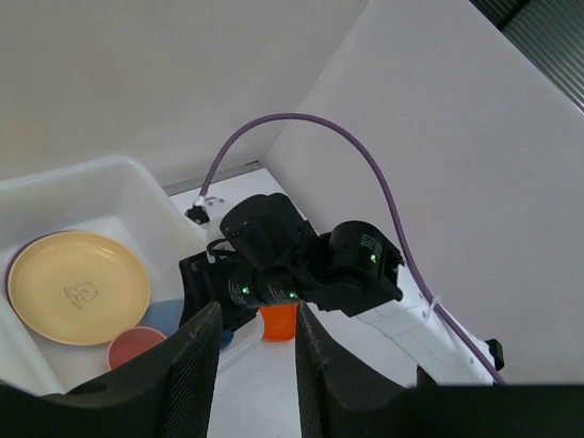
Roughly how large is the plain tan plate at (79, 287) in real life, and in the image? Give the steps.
Actual size: about 19.9 cm
Edges: (13, 266), (145, 310)
Size in pixels = sqrt((145 - 13)^2 + (310 - 266)^2) = 139 px
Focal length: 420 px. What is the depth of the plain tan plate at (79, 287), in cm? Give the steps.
Depth = focal length * actual size / size in pixels = 420 * 19.9 / 139 = 60.1 cm
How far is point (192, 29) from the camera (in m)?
0.577
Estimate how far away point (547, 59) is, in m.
1.931
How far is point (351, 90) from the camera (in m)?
0.880
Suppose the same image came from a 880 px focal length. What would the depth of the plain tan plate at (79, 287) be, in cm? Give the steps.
Depth = focal length * actual size / size in pixels = 880 * 19.9 / 139 = 126.0 cm
